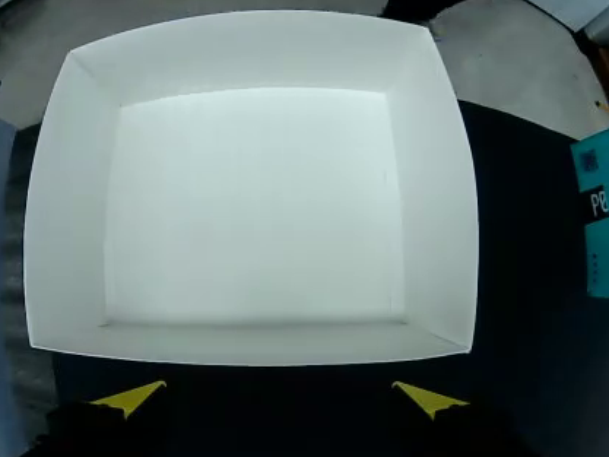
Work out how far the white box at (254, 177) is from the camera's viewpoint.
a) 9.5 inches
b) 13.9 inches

b

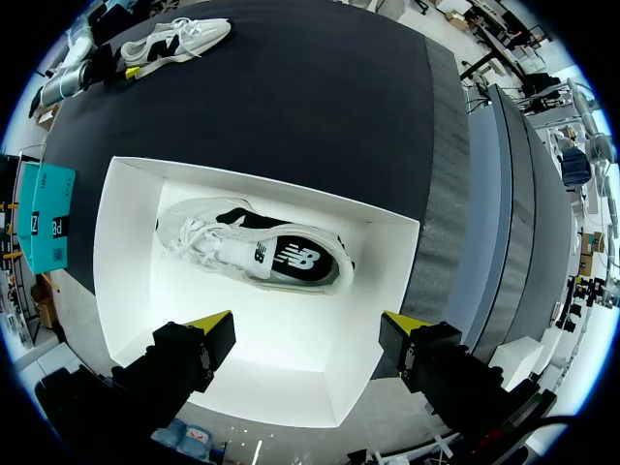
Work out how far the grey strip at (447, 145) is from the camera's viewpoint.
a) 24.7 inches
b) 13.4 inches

b

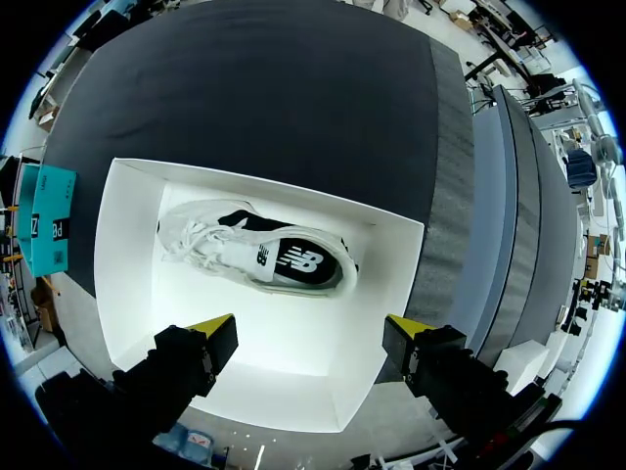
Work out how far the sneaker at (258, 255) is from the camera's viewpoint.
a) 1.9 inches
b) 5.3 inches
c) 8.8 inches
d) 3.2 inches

c

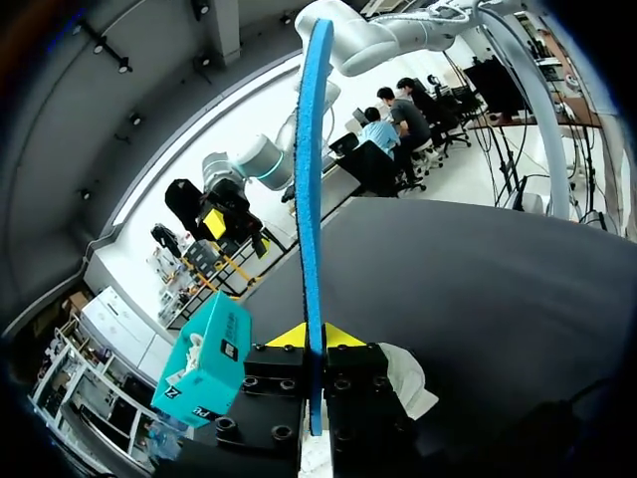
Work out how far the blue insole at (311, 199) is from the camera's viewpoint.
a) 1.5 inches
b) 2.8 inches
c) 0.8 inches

b

